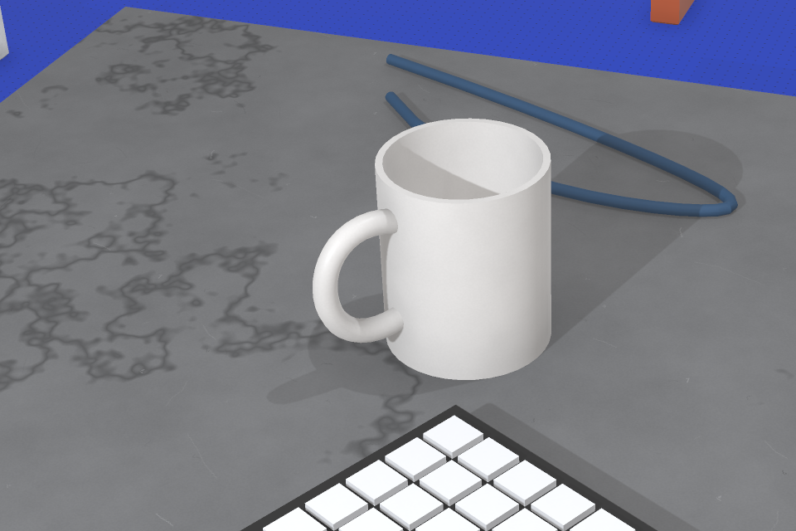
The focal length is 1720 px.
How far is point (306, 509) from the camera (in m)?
0.615
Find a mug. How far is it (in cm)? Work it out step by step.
Position in the image: (453, 250)
Opposite edges: (431, 122), (431, 375)
Size in the image = 375 - 122 = 253 px
Actual size ≈ 10.5 cm
Depth = focal length · actual size / size in the image = 1720 · 10.5 / 253 = 71.4 cm
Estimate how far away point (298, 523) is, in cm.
60.6
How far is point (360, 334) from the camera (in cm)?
69.1
